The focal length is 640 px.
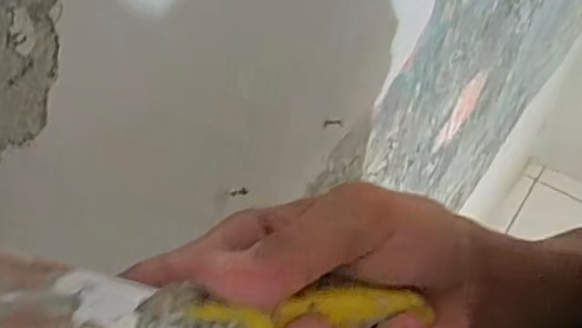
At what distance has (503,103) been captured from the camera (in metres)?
1.14

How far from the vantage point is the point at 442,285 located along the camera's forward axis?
0.745 feet

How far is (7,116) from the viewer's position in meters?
0.21

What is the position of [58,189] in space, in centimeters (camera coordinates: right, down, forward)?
(-15.1, 1.8, 41.6)

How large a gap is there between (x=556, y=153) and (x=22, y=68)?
2.30 m

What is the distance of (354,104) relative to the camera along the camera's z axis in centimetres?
50.9

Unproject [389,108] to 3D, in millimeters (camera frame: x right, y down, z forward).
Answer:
(87, -47, 566)

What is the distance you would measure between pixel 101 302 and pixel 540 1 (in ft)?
3.10

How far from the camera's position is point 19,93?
21.1 centimetres

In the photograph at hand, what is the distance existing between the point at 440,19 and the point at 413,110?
0.337 ft

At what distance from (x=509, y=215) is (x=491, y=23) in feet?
5.66

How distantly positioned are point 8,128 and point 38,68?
0.02 meters

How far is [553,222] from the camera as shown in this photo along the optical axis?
2.31 metres

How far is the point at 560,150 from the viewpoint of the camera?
226.2cm

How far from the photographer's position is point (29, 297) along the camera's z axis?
0.560ft

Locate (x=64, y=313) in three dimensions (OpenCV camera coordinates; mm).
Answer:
(-63, 42, 176)

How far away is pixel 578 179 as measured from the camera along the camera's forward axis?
2279 mm

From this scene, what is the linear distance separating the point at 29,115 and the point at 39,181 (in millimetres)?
207
